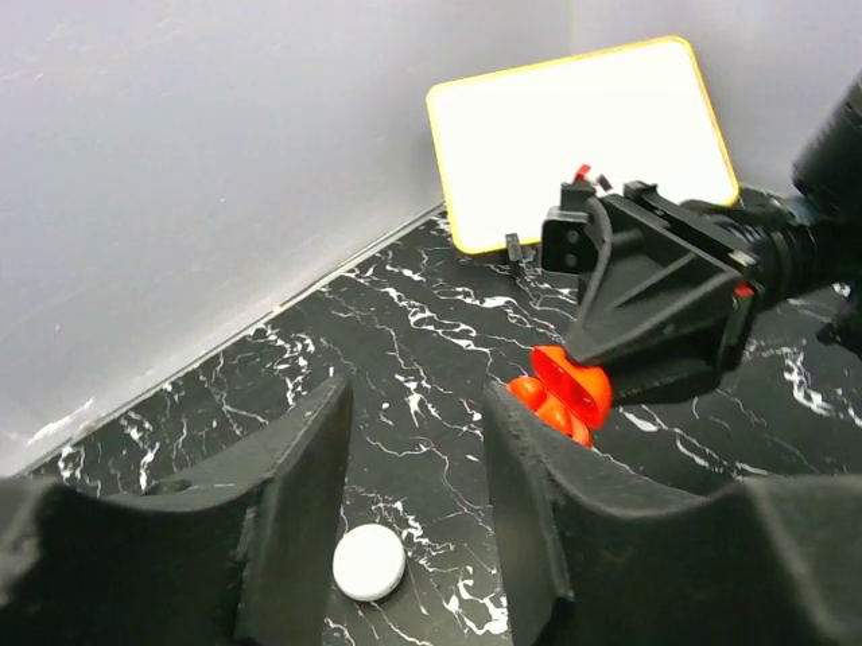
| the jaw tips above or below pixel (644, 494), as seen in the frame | above |
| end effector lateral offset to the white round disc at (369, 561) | 1.3 inches to the left |
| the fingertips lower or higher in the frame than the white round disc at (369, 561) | higher |
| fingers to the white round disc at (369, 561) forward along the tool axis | 0.9 inches |
